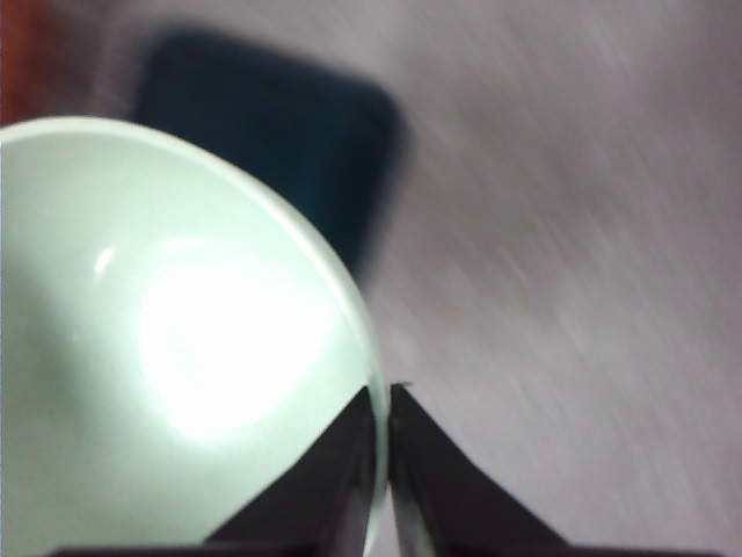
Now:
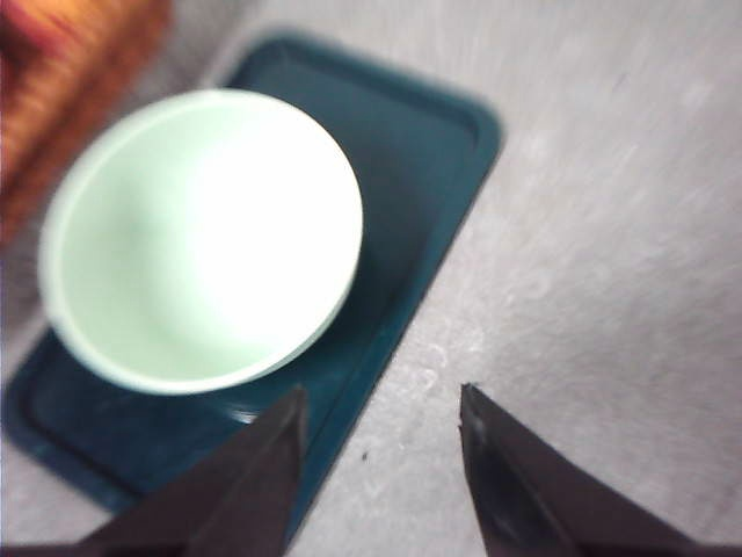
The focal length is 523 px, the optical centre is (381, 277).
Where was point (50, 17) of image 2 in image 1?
out of view
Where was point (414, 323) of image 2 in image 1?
hidden
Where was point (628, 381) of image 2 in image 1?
[530, 358]
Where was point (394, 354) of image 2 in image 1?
hidden
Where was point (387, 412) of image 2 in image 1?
hidden
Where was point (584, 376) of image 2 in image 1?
[492, 357]
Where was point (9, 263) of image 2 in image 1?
out of view
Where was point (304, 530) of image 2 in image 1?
hidden
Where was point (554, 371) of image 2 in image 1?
[467, 355]
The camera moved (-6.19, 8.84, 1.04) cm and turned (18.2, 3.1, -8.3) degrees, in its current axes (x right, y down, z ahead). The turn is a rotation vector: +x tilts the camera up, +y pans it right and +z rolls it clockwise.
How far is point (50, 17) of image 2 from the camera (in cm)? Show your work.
In image 1: out of view, so can't triangulate
Estimated depth ≈ 28.6 cm
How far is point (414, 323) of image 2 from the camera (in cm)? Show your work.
In image 1: hidden, so can't triangulate
Estimated depth ≈ 25.8 cm
